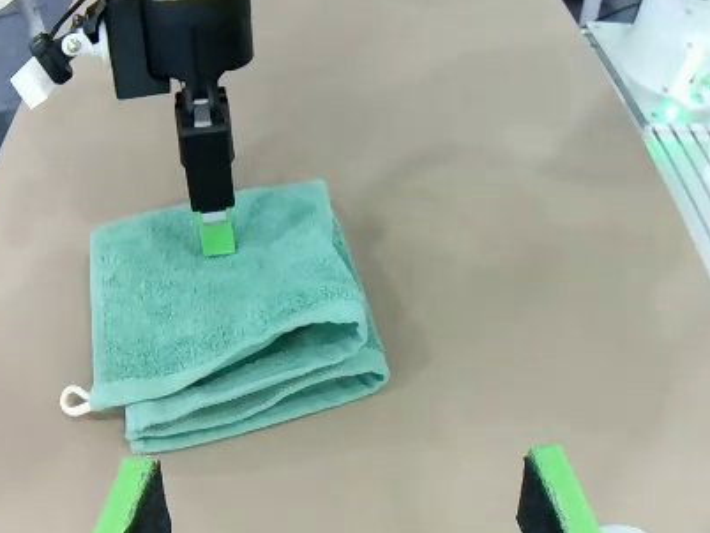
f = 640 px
Question: Camera-to-surface at [246, 472] range?
Answer: Approximately 35.8 centimeters.

Question: Camera-to-surface at [0, 420] range?
Answer: Approximately 37.7 centimeters.

Question: Camera-to-surface at [467, 80] range?
Answer: Approximately 58.4 centimeters.

Question: Camera-to-surface at [702, 341] range?
Answer: Approximately 40.5 centimeters.

Question: Camera-to-surface at [589, 226] range?
Answer: Approximately 47.1 centimeters.

Question: Camera-to-surface at [594, 447] range?
Answer: Approximately 36.2 centimeters.

Question: Could you estimate how far the surface at [673, 397] is from the camera?
Answer: 38.1 centimeters or so.

